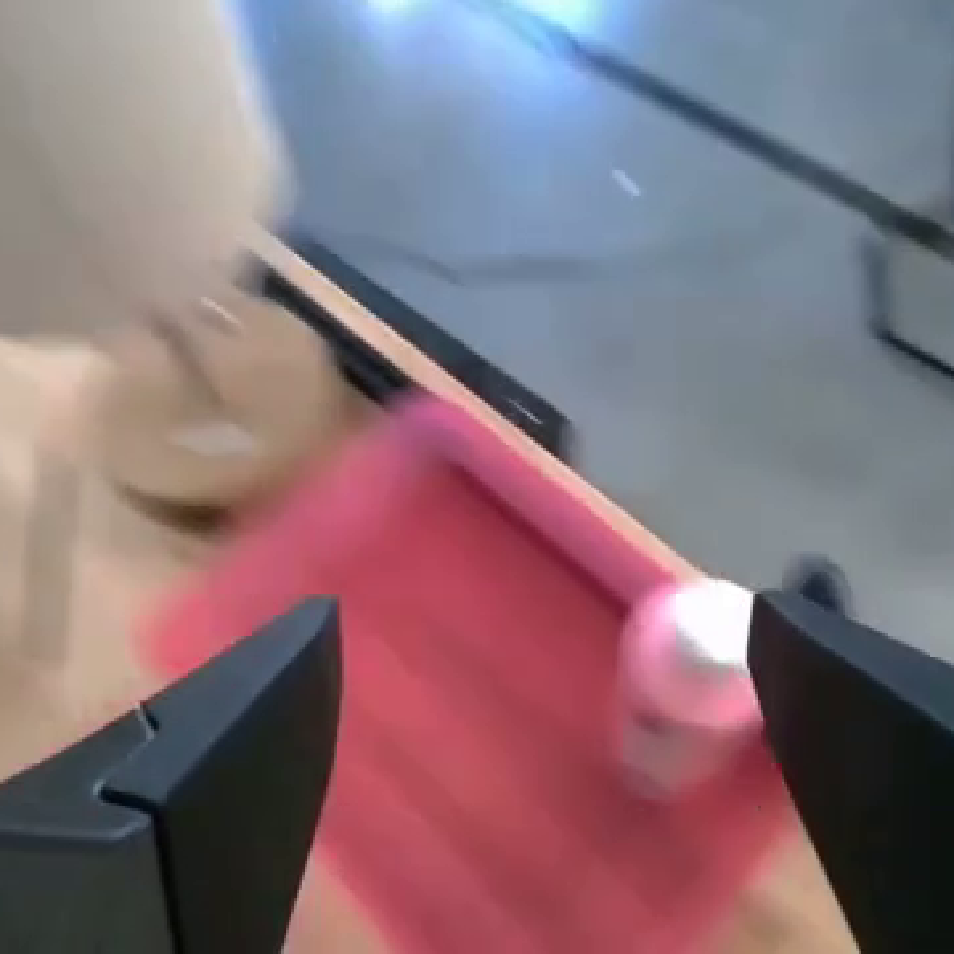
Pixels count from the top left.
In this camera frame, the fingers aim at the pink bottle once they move down.
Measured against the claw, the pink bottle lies right.
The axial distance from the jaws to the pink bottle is 13.8 centimetres.
